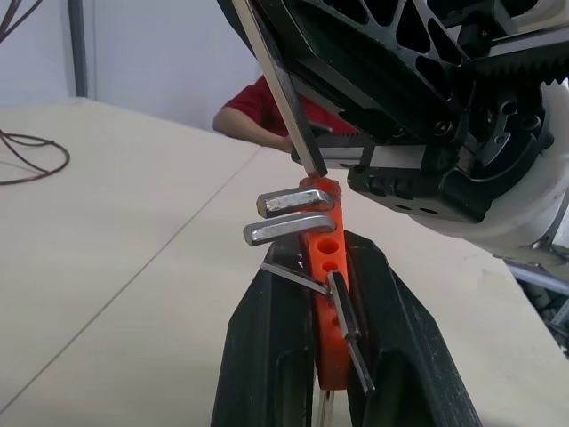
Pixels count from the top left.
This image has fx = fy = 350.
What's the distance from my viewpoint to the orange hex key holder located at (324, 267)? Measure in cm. About 7.2cm
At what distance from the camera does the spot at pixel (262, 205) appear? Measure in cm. About 7.4cm
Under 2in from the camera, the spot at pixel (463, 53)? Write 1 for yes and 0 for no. 0
